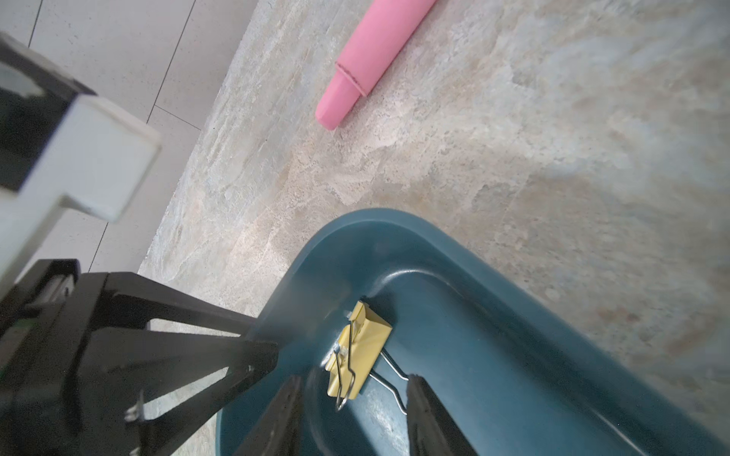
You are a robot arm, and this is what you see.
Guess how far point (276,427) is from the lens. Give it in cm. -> Approximately 7 cm.
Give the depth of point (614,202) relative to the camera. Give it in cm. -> Approximately 12 cm.
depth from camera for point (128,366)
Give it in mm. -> Approximately 87 mm.
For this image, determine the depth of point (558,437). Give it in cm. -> Approximately 11 cm.
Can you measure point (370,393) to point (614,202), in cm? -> Approximately 16 cm.
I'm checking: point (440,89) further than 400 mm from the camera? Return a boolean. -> False
